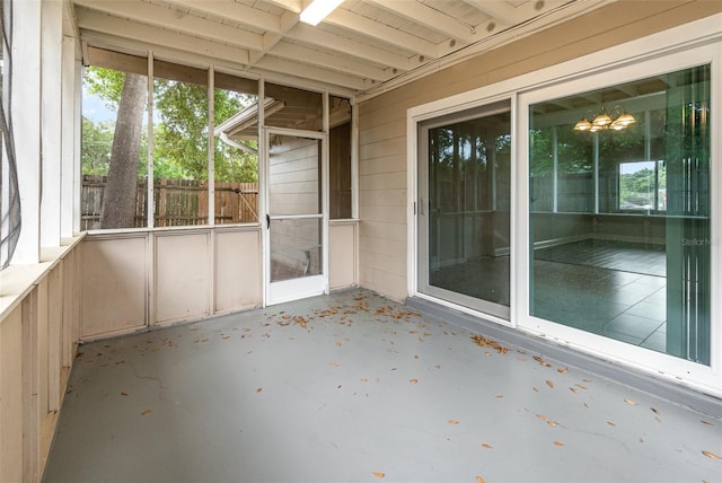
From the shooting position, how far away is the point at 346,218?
5.30 m

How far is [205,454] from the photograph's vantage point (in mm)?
1886

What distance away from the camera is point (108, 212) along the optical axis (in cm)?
349

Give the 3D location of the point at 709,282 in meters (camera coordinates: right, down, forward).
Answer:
(2.28, 0.27, 2.32)

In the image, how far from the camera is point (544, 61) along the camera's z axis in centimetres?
306

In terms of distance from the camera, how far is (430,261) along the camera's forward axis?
4.47m

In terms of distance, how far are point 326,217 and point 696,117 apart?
3.79 meters

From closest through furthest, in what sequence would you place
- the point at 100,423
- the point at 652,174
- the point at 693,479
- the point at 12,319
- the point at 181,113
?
1. the point at 12,319
2. the point at 693,479
3. the point at 100,423
4. the point at 652,174
5. the point at 181,113

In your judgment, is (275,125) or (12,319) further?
(275,125)

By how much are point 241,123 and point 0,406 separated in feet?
12.3

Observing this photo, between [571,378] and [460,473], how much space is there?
1.45m

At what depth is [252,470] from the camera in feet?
5.81

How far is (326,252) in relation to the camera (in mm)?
5035

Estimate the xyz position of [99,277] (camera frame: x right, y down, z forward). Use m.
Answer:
(-2.55, 0.35, 3.45)

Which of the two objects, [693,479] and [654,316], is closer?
[693,479]

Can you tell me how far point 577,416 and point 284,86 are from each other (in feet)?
15.0

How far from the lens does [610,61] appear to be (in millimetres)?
2646

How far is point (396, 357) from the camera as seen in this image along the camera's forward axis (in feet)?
10.1

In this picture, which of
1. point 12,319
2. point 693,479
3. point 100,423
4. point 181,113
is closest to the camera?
point 12,319

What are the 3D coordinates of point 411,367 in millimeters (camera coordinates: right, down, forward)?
(408, 1023, 2877)

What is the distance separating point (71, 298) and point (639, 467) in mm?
3812

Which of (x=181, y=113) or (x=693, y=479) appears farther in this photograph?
(x=181, y=113)

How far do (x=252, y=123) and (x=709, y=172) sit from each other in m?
4.27
